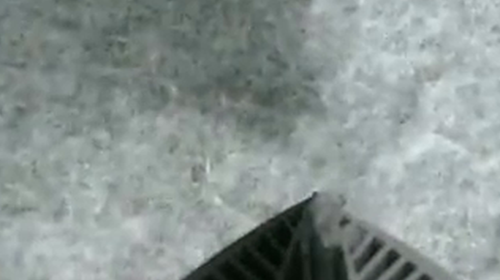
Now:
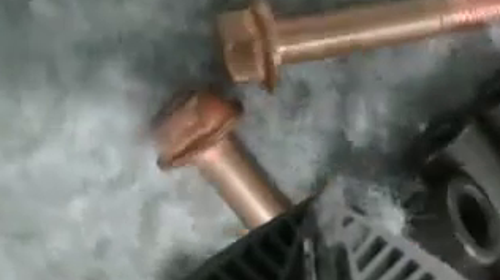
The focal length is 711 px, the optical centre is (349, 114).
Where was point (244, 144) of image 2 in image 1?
out of view
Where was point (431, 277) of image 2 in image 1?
on the gripper
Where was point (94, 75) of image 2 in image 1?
out of view
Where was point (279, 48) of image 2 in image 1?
out of view
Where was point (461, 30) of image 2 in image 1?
out of view
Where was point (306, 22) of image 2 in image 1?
out of view
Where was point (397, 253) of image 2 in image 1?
on the gripper
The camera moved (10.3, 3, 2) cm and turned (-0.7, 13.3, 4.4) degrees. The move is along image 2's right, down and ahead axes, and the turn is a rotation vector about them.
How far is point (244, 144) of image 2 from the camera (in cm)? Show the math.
In image 1: out of view, so can't triangulate
Estimated depth ≈ 15.0 cm
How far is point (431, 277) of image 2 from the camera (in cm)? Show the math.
In image 1: it moves with the camera, so can't triangulate
Estimated depth ≈ 10.7 cm
